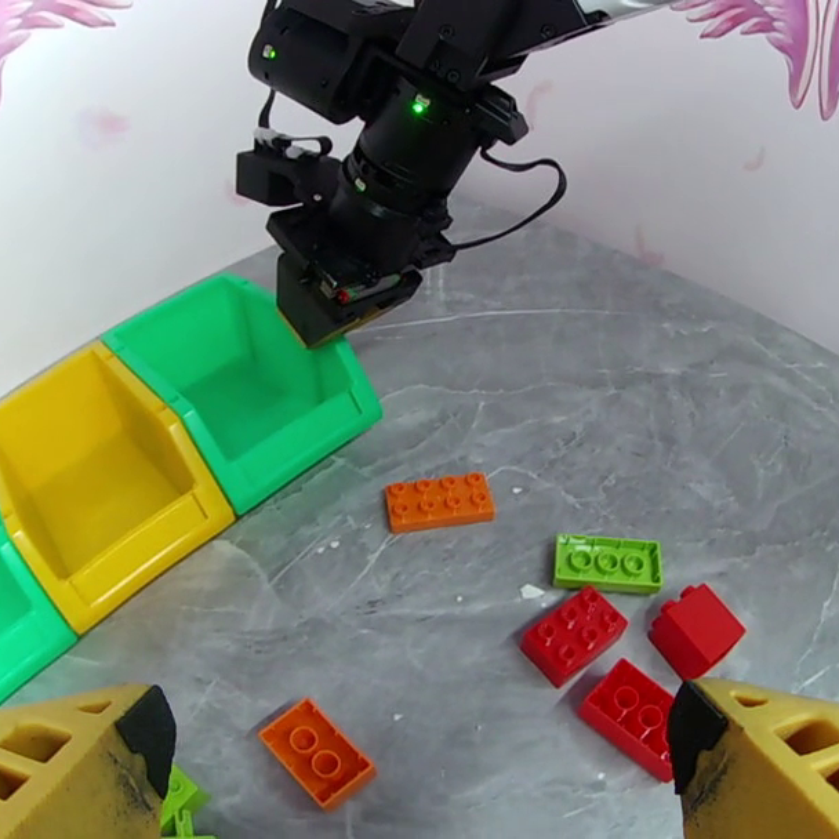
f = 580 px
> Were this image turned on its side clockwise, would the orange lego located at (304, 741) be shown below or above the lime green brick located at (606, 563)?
above
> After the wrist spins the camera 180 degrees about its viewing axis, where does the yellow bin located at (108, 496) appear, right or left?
right
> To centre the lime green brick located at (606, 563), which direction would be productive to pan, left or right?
right
